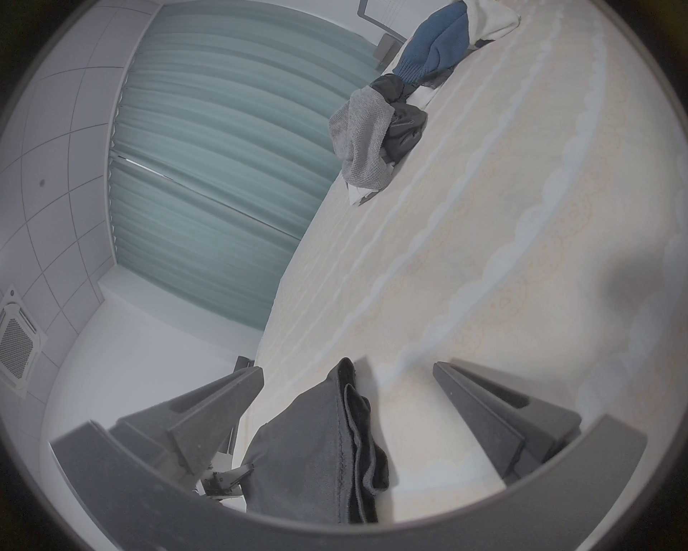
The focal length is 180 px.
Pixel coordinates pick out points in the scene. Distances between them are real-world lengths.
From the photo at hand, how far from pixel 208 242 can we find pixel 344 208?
1820 mm

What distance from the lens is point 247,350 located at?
220.5cm

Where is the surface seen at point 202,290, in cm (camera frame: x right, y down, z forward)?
(-178.8, 17.8, 199.6)

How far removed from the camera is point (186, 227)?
4.915ft

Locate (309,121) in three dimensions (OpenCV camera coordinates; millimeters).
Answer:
(-254, -1127, 1102)

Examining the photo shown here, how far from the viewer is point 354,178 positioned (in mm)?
271

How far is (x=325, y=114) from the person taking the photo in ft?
3.54

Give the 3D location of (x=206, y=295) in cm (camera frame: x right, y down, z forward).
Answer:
(-176.2, 25.1, 205.4)

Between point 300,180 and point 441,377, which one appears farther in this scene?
point 300,180

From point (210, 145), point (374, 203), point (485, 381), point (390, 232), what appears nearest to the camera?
point (485, 381)

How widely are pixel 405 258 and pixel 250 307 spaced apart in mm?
2439

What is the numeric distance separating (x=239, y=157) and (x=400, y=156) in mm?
1523

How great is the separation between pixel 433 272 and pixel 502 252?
0.167 ft

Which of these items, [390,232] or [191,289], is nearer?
[390,232]

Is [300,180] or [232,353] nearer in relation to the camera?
[300,180]

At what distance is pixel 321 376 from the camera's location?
21.1cm

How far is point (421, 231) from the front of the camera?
0.16 meters

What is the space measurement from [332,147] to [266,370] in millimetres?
1444

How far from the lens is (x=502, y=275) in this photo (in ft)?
0.26

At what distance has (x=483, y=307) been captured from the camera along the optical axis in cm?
8.4

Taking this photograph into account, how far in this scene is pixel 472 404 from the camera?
0.176ft

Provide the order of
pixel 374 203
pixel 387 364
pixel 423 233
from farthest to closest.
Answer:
pixel 374 203 > pixel 423 233 > pixel 387 364

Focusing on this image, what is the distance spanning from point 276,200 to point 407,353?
162.6 cm
